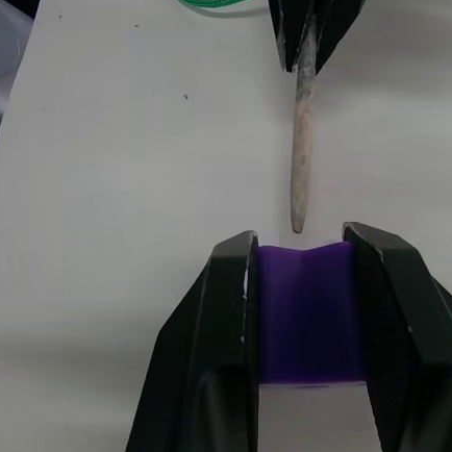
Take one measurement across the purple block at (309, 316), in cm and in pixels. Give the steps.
True span ≈ 2.6 cm
Endpoints: (306, 250), (313, 385)
Span in pixels = √((313 − 306)² + (385 − 250)²) = 135 px
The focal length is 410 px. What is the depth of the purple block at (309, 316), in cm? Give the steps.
Distance = focal length × true span ÷ span in pixels = 410 × 2.6 ÷ 135 = 7.9 cm
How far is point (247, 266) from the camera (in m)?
0.078
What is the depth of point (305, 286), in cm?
8.3
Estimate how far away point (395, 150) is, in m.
0.129
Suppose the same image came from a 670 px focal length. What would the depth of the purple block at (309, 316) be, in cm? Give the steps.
Distance = focal length × true span ÷ span in pixels = 670 × 2.6 ÷ 135 = 12.9 cm
